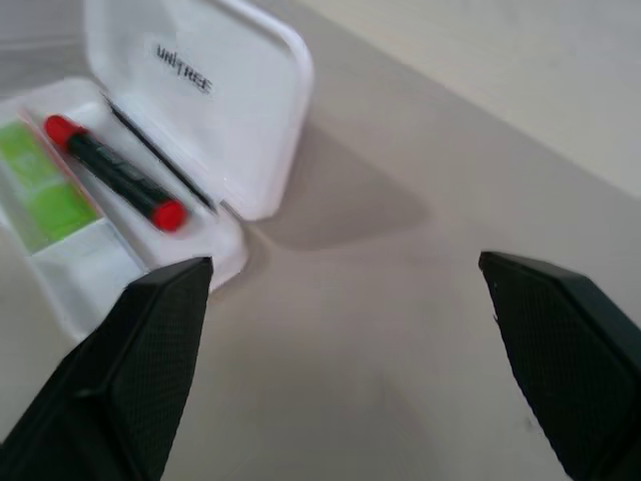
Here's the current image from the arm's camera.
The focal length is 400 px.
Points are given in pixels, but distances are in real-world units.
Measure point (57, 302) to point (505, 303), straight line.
Straight line: 200 mm.
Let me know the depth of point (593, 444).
Close to 62 mm.
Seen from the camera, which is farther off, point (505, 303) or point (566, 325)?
It would be point (505, 303).
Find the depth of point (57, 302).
Its depth is about 192 mm.
